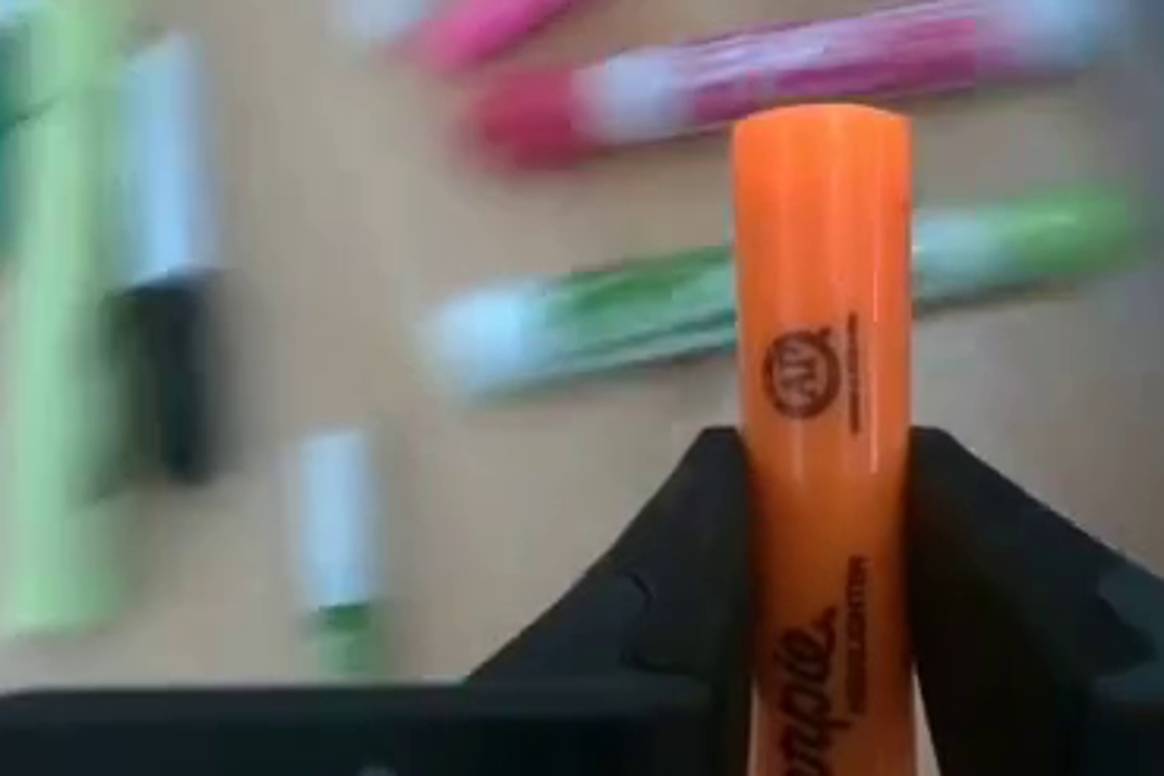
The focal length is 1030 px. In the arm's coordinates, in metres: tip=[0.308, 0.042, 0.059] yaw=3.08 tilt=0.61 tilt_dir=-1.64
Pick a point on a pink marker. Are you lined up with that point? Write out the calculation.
Pink marker: at (1020, 29)
Where the gripper would land, going straight down: (828, 466)
Gap right in the image ≈ 0.044 m
Gap up in the image ≈ 0.085 m
Image right, in the arm's axes = (cos(yaw), sin(yaw)) = (cos(3.08), sin(3.08)) = (-0.998, 0.062)
Image up, in the arm's axes = (-sin(yaw), cos(yaw)) = (-0.062, -0.998)
Move = gap right * image right + gap up * image up = 0.044 * (-0.998, 0.062) + 0.085 * (-0.062, -0.998) = (-0.049, -0.082) m
Target = tip + move = (0.308, 0.042) + (-0.049, -0.082) = (0.259, -0.040) m
Length of the move = sqrt((-0.049)^2 + (-0.082)^2) = 0.096 m
Lined up (within 0.02 m)? 0.096 >= 0.02, so no
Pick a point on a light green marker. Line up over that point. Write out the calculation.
Light green marker: at (61, 518)
Where the gripper would land, going straight down: (828, 466)
Gap right in the image ≈ -0.123 m
Gap up in the image ≈ -0.004 m
Image right, in the arm's axes = (cos(yaw), sin(yaw)) = (cos(3.08), sin(3.08)) = (-0.998, 0.062)
Image up, in the arm's axes = (-sin(yaw), cos(yaw)) = (-0.062, -0.998)
Move = gap right * image right + gap up * image up = -0.123 * (-0.998, 0.062) + (-0.004) * (-0.062, -0.998) = (0.123, -0.004) m
Target = tip + move = (0.308, 0.042) + (0.123, -0.004) = (0.431, 0.038) m
Length of the move = sqrt(0.123^2 + (-0.004)^2) = 0.123 m
Lined up before the move (within 0.02 m)? 0.123 >= 0.02, so no
